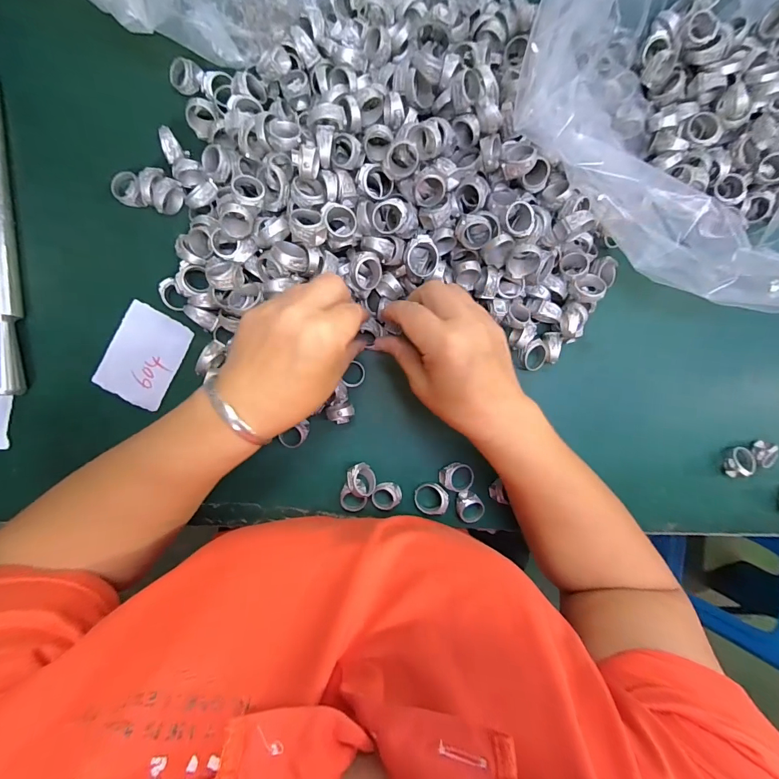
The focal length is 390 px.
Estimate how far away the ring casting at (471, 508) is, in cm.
35.1
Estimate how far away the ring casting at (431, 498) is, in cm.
34.6
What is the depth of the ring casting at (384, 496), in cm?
34.4
